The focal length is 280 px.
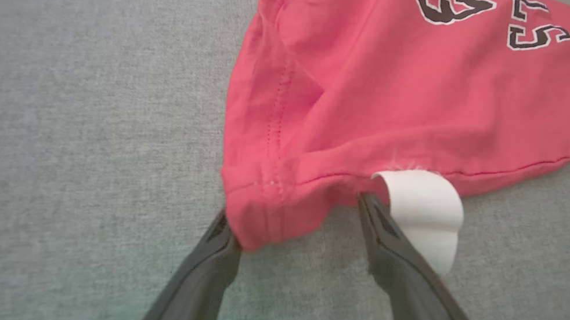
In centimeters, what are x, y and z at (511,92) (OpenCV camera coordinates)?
(13.8, -4.2, 16.4)

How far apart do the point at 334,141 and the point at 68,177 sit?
10.5 centimetres

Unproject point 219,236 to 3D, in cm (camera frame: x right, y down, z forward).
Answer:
(-1.9, 2.3, 8.4)

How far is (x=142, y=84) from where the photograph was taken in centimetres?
13.5

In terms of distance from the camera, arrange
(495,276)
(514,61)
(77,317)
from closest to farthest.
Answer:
(77,317)
(495,276)
(514,61)

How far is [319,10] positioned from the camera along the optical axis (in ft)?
0.52

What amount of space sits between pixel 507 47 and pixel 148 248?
251 millimetres

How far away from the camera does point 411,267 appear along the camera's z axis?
6.9cm

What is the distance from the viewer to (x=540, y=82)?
0.18 metres

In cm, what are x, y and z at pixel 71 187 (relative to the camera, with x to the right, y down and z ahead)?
(-7.8, 1.0, 10.6)

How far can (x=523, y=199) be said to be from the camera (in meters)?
0.13

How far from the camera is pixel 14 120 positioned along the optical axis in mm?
117

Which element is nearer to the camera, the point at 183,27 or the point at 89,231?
the point at 89,231

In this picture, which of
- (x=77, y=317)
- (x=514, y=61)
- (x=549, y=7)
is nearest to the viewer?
(x=77, y=317)

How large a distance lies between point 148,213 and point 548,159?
194mm

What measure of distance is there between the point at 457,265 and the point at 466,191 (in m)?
0.04

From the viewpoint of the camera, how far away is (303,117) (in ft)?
0.43

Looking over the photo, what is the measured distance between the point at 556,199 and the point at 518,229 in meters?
0.04

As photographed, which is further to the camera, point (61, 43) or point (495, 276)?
point (61, 43)

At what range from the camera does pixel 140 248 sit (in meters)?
0.10

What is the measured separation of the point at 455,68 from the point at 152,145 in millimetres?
165

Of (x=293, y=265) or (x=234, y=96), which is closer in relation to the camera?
(x=293, y=265)

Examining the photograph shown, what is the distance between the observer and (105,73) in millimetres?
136
